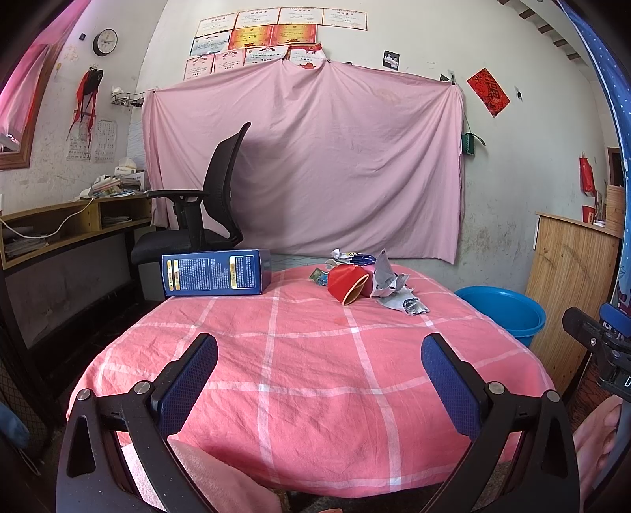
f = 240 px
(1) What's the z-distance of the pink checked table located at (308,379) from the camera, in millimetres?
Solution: 216 mm.
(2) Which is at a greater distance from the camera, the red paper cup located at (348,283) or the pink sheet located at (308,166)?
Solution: The pink sheet.
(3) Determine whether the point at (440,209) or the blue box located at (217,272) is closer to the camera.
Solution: The blue box located at (217,272).
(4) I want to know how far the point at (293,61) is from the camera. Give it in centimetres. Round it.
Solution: 102 cm.
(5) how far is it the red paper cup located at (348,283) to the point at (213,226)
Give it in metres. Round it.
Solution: 1.09 m.
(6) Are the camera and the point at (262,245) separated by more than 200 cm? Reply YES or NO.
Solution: NO.
